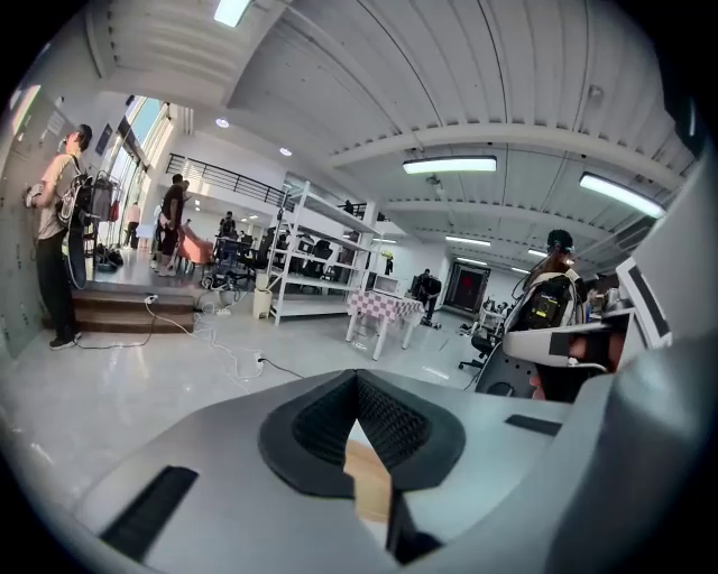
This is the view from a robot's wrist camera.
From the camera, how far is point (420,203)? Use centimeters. 337.2 cm, roughly.
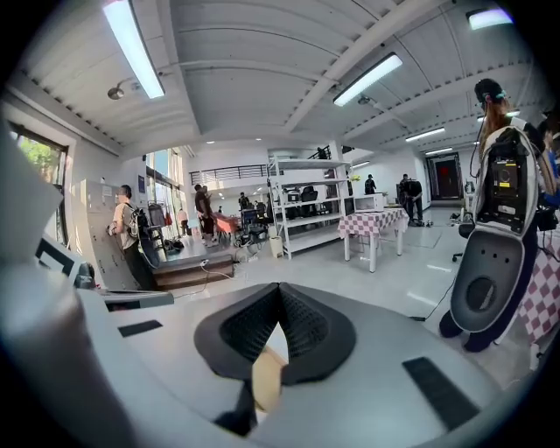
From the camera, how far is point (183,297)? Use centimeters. 141.2 cm, roughly.
